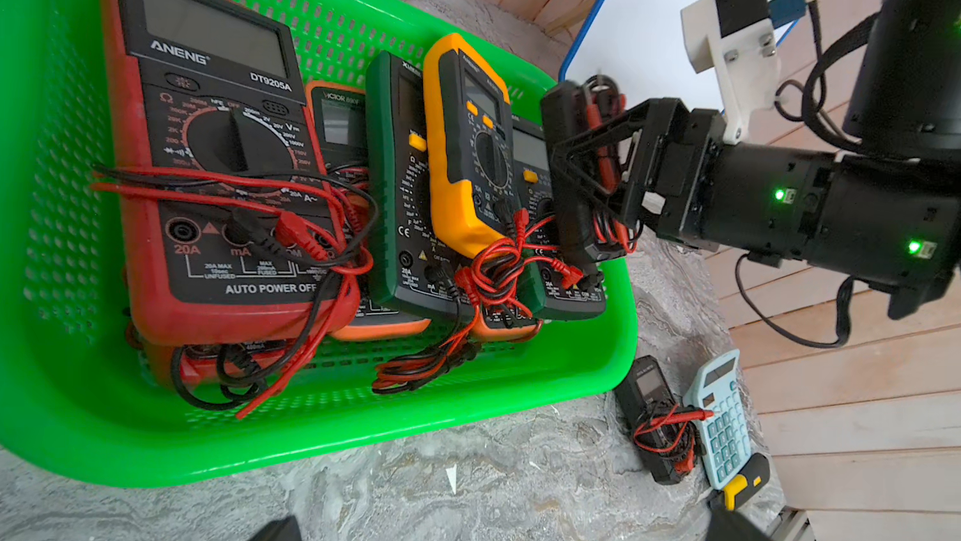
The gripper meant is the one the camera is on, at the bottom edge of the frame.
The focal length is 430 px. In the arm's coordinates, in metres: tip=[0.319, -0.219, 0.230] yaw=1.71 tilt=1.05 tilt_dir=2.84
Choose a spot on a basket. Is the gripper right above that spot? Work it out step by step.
Basket: pixel (66, 425)
Going straight down, the gripper lands at: (282, 513)
Error right in the image ≈ -0.093 m
Error up in the image ≈ 0.028 m
Image right, in the arm's axes = (cos(yaw), sin(yaw)) = (cos(1.71), sin(1.71)) = (-0.139, 0.990)
Image up, in the arm's axes = (-sin(yaw), cos(yaw)) = (-0.990, -0.139)
Move = error right × image right + error up × image up = -0.093 × (-0.139, 0.990) + 0.028 × (-0.990, -0.139) = (-0.015, -0.096) m
Goal = tip + move = (0.319, -0.219) + (-0.015, -0.096) = (0.304, -0.315) m
Distance to move = √((-0.015)² + (-0.096)²) = 0.097 m
Lined up (within 0.02 m)? 0.097 ≥ 0.02, so no
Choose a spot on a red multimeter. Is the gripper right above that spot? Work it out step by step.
Red multimeter: pixel (220, 172)
Going straight down, the gripper lands at: (282, 513)
Error right in the image ≈ -0.073 m
Error up in the image ≈ 0.127 m
Image right, in the arm's axes = (cos(yaw), sin(yaw)) = (cos(1.71), sin(1.71)) = (-0.139, 0.990)
Image up, in the arm's axes = (-sin(yaw), cos(yaw)) = (-0.990, -0.139)
Move = error right × image right + error up × image up = -0.073 × (-0.139, 0.990) + 0.127 × (-0.990, -0.139) = (-0.116, -0.090) m
Goal = tip + move = (0.319, -0.219) + (-0.116, -0.090) = (0.203, -0.309) m
Distance to move = √((-0.116)² + (-0.090)²) = 0.147 m
Lined up (within 0.02 m)? 0.147 ≥ 0.02, so no
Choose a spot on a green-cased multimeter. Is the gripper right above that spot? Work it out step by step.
Green-cased multimeter: pixel (397, 193)
Going straight down, the gripper lands at: (282, 513)
Error right in the image ≈ 0.013 m
Error up in the image ≈ 0.163 m
Image right, in the arm's axes = (cos(yaw), sin(yaw)) = (cos(1.71), sin(1.71)) = (-0.139, 0.990)
Image up, in the arm's axes = (-sin(yaw), cos(yaw)) = (-0.990, -0.139)
Move = error right × image right + error up × image up = 0.013 × (-0.139, 0.990) + 0.163 × (-0.990, -0.139) = (-0.163, -0.010) m
Goal = tip + move = (0.319, -0.219) + (-0.163, -0.010) = (0.156, -0.229) m
Distance to move = √((-0.163)² + (-0.010)²) = 0.163 m
Lined up (within 0.02 m)? 0.163 ≥ 0.02, so no
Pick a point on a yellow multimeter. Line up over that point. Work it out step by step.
Yellow multimeter: pixel (465, 162)
Going straight down, the gripper lands at: (282, 513)
Error right in the image ≈ 0.039 m
Error up in the image ≈ 0.175 m
Image right, in the arm's axes = (cos(yaw), sin(yaw)) = (cos(1.71), sin(1.71)) = (-0.139, 0.990)
Image up, in the arm's axes = (-sin(yaw), cos(yaw)) = (-0.990, -0.139)
Move = error right × image right + error up × image up = 0.039 × (-0.139, 0.990) + 0.175 × (-0.990, -0.139) = (-0.179, 0.014) m
Goal = tip + move = (0.319, -0.219) + (-0.179, 0.014) = (0.140, -0.205) m
Distance to move = √((-0.179)² + 0.014²) = 0.180 m
Lined up to begin with (within 0.02 m)? 0.180 ≥ 0.02, so no
